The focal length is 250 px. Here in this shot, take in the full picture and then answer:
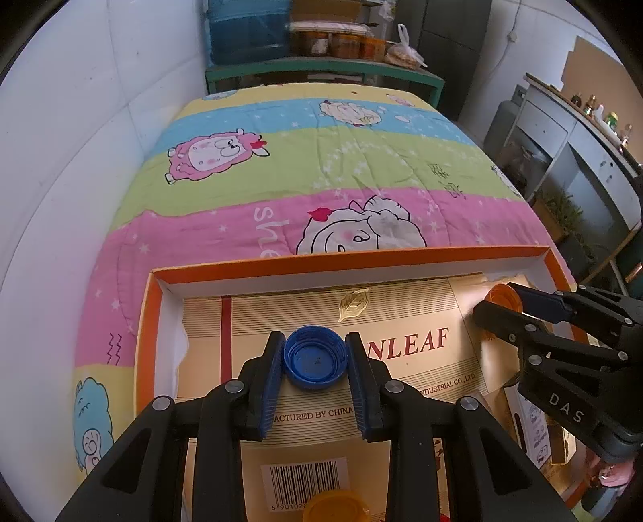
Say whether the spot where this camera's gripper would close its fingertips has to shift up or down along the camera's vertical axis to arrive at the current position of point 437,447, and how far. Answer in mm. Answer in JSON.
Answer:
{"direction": "down", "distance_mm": 60}

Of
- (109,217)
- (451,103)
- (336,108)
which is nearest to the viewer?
(109,217)

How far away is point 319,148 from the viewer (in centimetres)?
24.1

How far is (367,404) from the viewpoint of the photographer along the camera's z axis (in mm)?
68

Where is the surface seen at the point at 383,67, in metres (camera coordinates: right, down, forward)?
(0.219, -0.683, 0.578)

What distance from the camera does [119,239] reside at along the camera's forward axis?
166 millimetres

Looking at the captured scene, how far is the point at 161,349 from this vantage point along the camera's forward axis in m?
0.110

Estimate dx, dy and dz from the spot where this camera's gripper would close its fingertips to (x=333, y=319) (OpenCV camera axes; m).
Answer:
(0.010, -0.010, 0.009)

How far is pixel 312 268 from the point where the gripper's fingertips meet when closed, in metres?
0.038

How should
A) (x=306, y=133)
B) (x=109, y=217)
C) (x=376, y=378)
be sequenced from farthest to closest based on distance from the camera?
(x=306, y=133) > (x=109, y=217) > (x=376, y=378)

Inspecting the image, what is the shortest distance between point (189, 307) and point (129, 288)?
0.058 meters

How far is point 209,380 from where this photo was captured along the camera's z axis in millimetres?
114

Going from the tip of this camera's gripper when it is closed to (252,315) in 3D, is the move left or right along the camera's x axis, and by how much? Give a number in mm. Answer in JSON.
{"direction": "left", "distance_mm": 37}

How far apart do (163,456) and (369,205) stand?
0.200 metres

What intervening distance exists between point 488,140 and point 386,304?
1805mm

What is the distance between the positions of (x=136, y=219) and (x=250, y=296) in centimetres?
14.3

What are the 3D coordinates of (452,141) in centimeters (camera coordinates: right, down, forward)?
(20.7, -20.6, 29.8)

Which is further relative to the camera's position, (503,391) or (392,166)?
(392,166)

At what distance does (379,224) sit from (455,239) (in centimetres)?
6.9

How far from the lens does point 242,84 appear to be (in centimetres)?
108.1

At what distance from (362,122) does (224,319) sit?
0.997 feet

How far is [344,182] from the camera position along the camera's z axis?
21.0cm

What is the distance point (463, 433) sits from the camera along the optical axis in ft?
0.159

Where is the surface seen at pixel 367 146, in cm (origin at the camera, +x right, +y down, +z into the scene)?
(5.8, -14.7, 25.2)

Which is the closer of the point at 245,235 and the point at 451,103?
the point at 245,235

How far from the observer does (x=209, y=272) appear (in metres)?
0.122
